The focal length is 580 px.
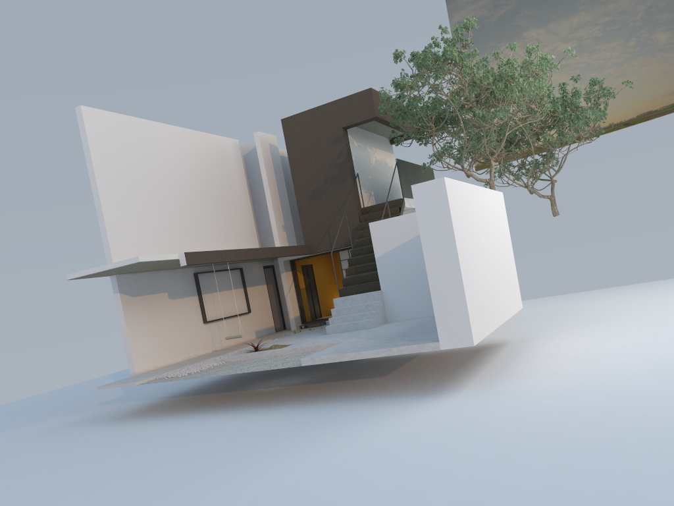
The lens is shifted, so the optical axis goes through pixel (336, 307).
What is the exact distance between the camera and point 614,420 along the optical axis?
5.81 m

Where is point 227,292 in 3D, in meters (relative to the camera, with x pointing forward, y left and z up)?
(15.61, 2.94, 0.42)

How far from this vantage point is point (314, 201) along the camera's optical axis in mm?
15759

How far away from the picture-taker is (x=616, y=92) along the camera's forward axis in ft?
71.7

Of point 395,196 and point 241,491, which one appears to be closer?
point 241,491

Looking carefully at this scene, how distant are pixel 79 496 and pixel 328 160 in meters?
11.0

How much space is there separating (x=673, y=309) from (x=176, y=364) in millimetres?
10682

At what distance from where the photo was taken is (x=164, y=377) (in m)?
11.3

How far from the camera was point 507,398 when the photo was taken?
7438mm

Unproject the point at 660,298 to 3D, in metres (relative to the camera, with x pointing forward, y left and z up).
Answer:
(14.05, -7.82, 0.22)

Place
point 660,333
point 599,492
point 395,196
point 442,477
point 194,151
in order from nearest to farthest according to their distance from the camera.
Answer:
point 599,492 → point 442,477 → point 660,333 → point 194,151 → point 395,196

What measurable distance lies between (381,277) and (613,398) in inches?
271

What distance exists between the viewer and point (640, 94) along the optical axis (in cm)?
2129

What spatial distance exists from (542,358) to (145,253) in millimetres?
8793

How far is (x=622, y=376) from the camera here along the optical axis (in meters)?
7.43

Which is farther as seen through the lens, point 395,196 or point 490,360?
point 395,196

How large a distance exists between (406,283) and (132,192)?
6497 millimetres

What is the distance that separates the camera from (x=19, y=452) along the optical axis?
10008mm

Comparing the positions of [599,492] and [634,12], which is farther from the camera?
[634,12]

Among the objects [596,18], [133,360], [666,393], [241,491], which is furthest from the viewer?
[596,18]

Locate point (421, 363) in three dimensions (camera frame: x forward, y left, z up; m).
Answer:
(11.30, -1.64, -1.08)

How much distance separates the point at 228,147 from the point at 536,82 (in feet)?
28.3

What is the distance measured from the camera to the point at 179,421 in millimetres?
10063
